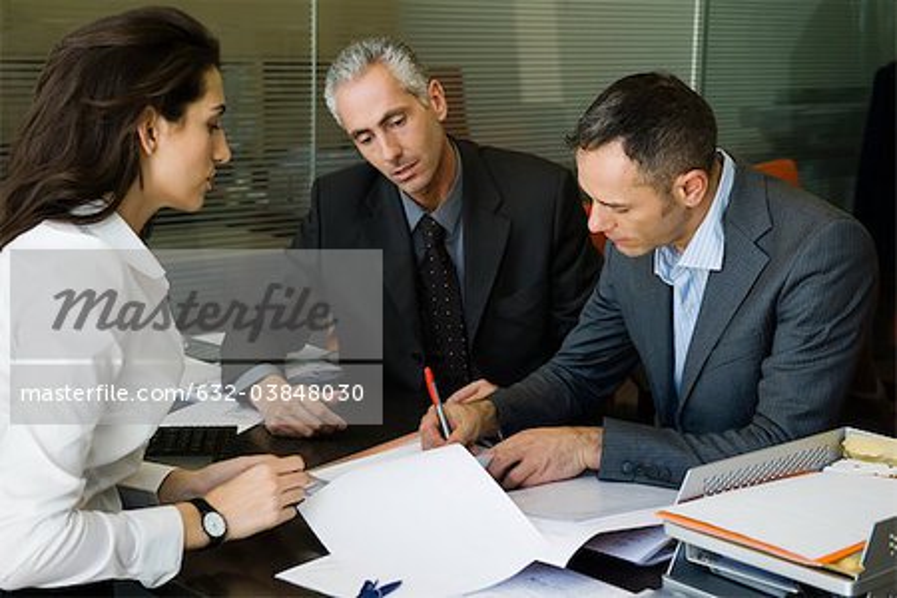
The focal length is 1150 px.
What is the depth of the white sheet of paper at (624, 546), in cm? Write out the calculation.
Opposite edges: (588, 549), (671, 537)
Real span ≈ 10.7 cm
Span in pixels = √((671 - 588)² + (549 - 537)²) = 84 px
Depth = focal length × real span / span in pixels = 1150 × 10.7 / 84 = 146.5 cm
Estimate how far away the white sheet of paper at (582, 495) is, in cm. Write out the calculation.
Opposite edges: (526, 515), (675, 490)
Real span ≈ 21.5 cm
Span in pixels = √((675 - 526)² + (515 - 490)²) = 151 px
Depth = focal length × real span / span in pixels = 1150 × 21.5 / 151 = 163.7 cm
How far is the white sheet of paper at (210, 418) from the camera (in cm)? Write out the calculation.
Opposite edges: (168, 414), (261, 420)
Real span ≈ 17.1 cm
Span in pixels = √((261 - 168)² + (420 - 414)²) = 93 px
Depth = focal length × real span / span in pixels = 1150 × 17.1 / 93 = 211.5 cm
